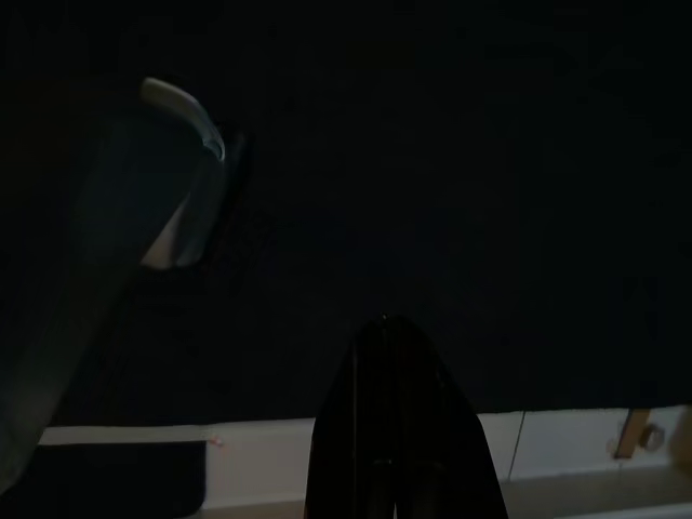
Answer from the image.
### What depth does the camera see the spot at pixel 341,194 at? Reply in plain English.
The distance from the camera to the spot at pixel 341,194 is 597 mm.

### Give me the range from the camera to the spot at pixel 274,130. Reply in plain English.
The distance between the lens and the spot at pixel 274,130 is 561 mm.

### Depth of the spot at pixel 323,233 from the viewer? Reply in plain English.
From the lens, the spot at pixel 323,233 is about 599 mm away.

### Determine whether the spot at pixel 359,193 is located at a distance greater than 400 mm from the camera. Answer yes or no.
Yes

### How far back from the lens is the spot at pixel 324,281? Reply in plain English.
The image puts the spot at pixel 324,281 at a depth of 611 mm.

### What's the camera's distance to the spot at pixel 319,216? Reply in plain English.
In camera coordinates, the spot at pixel 319,216 has a depth of 595 mm.

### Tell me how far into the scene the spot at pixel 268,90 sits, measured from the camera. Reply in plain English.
The spot at pixel 268,90 sits 550 mm from the camera.

